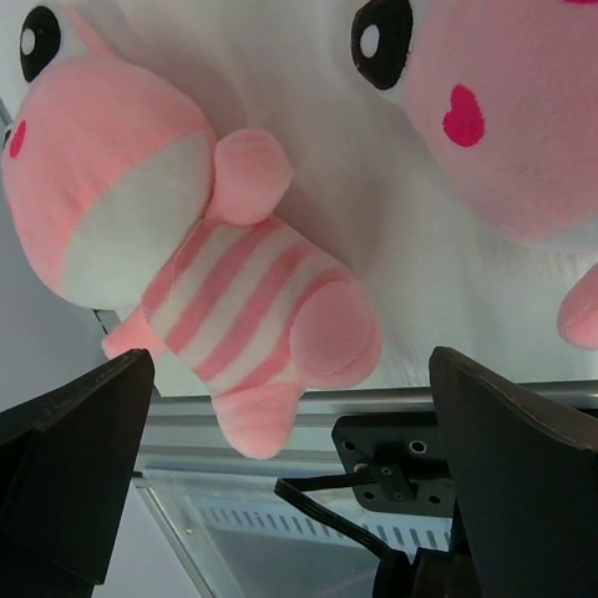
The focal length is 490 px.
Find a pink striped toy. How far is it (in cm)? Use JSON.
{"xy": [142, 217], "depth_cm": 17.9}
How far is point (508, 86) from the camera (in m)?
0.106
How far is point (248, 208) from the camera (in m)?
0.187
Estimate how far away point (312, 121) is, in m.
0.208
